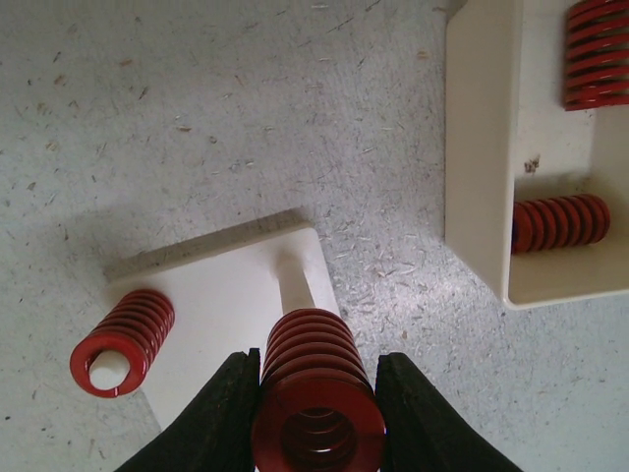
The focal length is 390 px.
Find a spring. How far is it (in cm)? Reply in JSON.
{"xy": [132, 333], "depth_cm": 15.8}
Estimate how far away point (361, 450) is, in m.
0.082
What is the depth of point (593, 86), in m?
0.202
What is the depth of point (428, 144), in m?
0.218
